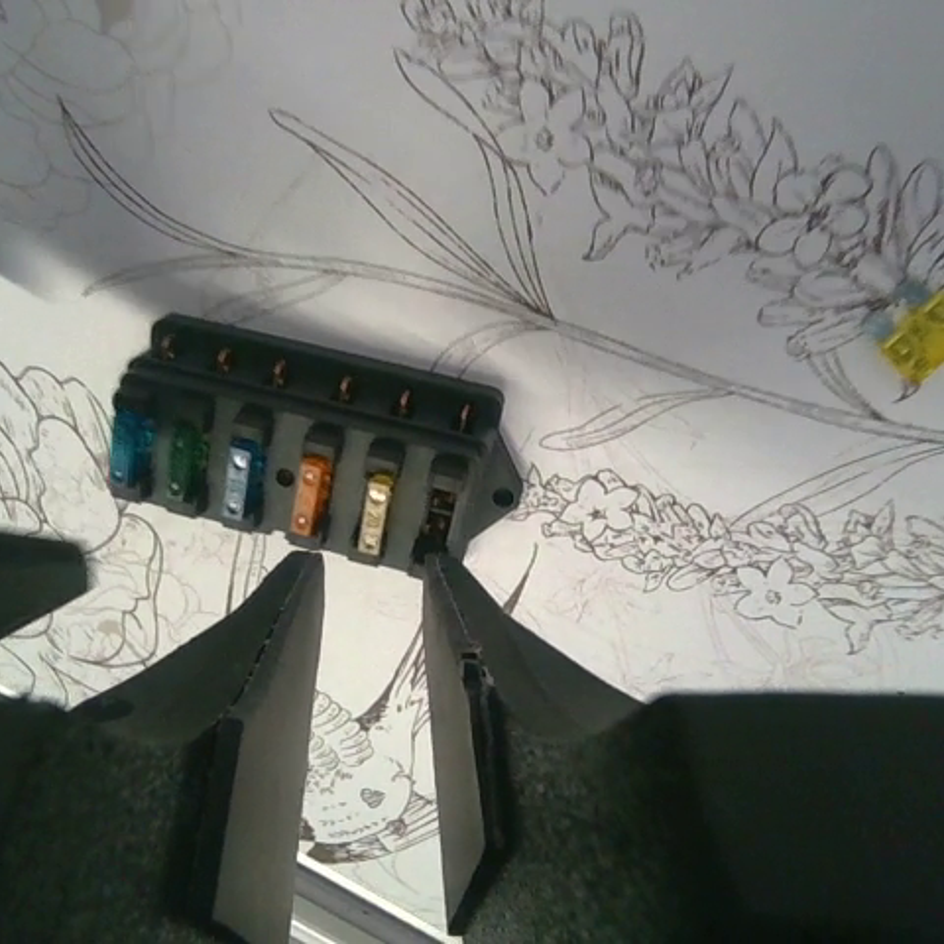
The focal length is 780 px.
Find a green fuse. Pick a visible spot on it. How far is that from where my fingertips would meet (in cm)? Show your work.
Where the fingertips would meet: pixel (354, 570), depth: about 14.9 cm
Green fuse: pixel (187, 447), depth: about 18.8 cm
Forward = object depth - fingertip depth = 18.8 - 14.9 = 3.9 cm
Right of the fingertips: about -4.2 cm
Down from the fingertips: about -2.5 cm
Total distance = sqrt(forward^2 + right^2 + down^2) = sqrt(3.9^2 + (-4.2)^2 + (-2.5)^2) = 6.3 cm
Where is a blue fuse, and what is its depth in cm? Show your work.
Pixel: (130, 431)
Edge pixels: (127, 497), (135, 412)
Size in the image = sqrt((135 - 127)^2 + (497 - 412)^2) = 85 px
Actual size: about 2.2 cm
Distance from the camera = focal length * actual size / size in the image = 780 * 2.2 / 85 = 20.2 cm
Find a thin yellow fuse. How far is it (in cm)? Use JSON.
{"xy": [931, 335], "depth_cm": 17.0}
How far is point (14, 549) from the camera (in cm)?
14.5
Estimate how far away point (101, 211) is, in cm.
20.1
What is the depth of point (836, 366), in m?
0.179
